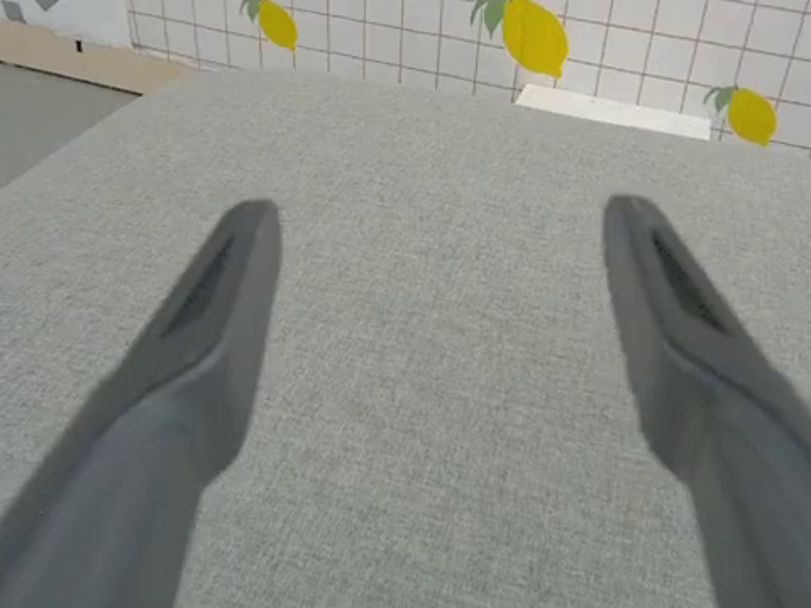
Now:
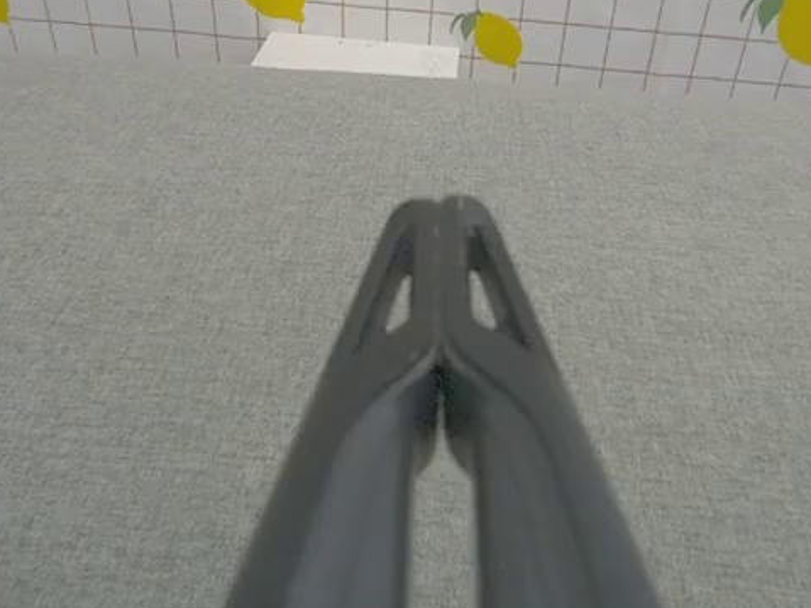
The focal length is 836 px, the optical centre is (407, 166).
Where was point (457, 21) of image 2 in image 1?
[713, 93]
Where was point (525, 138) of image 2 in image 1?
out of view
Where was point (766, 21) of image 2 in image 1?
out of view
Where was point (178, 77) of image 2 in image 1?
[517, 118]
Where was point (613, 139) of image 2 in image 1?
out of view
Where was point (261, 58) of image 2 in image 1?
[518, 107]
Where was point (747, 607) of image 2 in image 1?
out of view
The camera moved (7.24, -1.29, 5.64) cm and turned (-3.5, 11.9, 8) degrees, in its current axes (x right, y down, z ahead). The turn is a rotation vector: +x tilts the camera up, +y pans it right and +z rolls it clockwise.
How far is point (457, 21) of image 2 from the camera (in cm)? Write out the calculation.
In image 1: (713, 93)
Lens distortion: small
Without the rotation = (713, 93) rotated by (3.5, -11.9, -8) degrees = (514, 18)
Parallax in x = 514 - 457 = 57 px
Pixels from centre = 514 - 407 = 107 px
Depth = (focal length * move right - pixels from centre * move ahead) / parallax = (836 * 7.24 - 107 * 5.64) / 57 = (6052.64 - 603.48) / 57 = 5449.16 / 57 = 95.6 cm
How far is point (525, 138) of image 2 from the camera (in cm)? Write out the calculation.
In image 1: out of view, so can't triangulate
Depth ~ 37.1 cm
